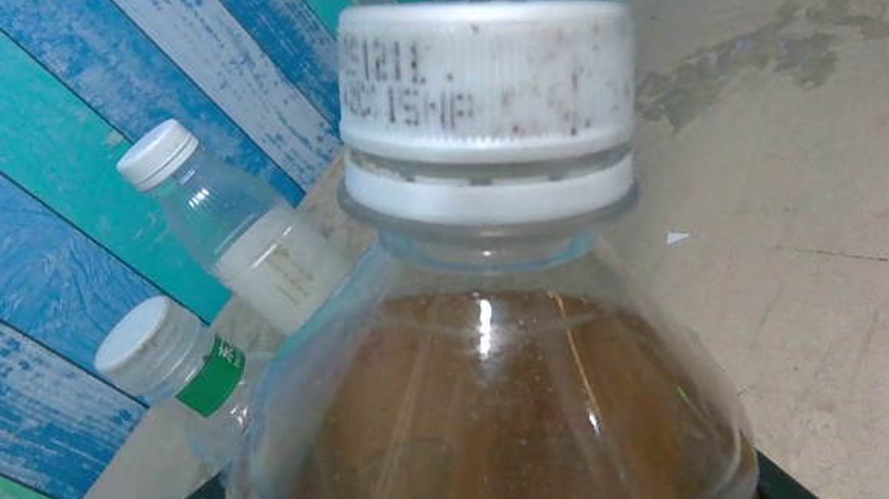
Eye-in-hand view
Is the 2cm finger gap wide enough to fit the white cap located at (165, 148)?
no
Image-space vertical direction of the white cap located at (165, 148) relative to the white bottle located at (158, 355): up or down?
up
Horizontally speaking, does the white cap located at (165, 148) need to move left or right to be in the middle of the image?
right
